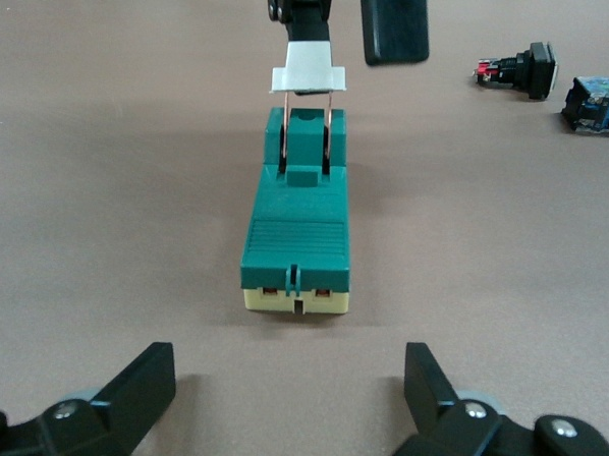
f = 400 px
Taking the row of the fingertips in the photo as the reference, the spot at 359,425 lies below it.
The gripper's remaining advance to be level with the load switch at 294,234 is 0.5 centimetres.
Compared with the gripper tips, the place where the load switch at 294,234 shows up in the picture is higher.
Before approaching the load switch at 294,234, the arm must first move 0.3 centimetres to the right and 5.4 centimetres up.
